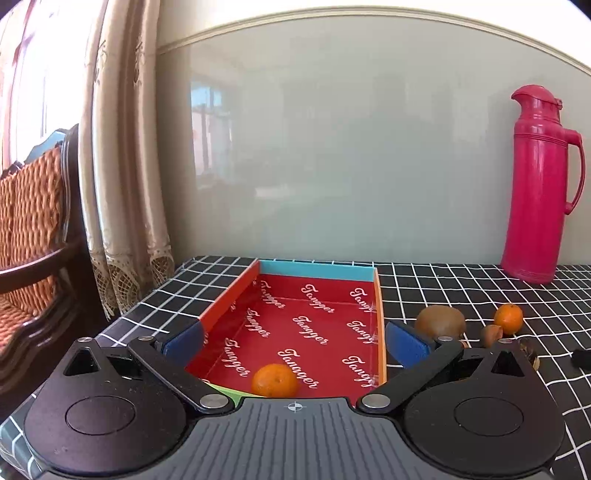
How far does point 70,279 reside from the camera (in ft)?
1.731

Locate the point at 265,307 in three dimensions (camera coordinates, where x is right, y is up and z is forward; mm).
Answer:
(-42, -73, 376)

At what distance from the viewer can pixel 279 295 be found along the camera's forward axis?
399mm

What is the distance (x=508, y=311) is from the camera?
0.264 m

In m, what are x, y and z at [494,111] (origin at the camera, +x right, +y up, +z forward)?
(0.414, 0.298, 0.403)

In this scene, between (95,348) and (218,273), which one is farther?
(218,273)

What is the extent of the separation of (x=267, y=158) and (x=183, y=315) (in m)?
0.357

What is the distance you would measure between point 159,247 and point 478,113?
758 mm

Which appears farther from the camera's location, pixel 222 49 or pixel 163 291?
pixel 222 49

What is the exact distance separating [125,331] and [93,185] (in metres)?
0.370

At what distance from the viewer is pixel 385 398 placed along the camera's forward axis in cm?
6.1

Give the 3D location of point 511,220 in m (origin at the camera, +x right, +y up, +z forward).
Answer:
(0.429, 0.067, 0.424)

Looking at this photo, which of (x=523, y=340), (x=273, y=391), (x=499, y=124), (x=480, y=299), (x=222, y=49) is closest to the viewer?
(x=273, y=391)

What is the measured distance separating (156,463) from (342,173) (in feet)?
1.780

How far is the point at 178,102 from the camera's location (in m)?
0.544

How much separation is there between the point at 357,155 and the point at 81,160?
0.599 m

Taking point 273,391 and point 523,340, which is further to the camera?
point 523,340

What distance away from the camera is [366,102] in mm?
469

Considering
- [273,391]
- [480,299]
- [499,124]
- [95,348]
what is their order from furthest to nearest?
[499,124]
[480,299]
[273,391]
[95,348]

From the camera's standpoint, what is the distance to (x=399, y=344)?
0.119 m

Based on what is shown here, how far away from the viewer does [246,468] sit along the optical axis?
1.55 inches

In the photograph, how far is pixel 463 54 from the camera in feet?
1.239

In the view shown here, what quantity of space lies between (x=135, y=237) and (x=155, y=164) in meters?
0.173
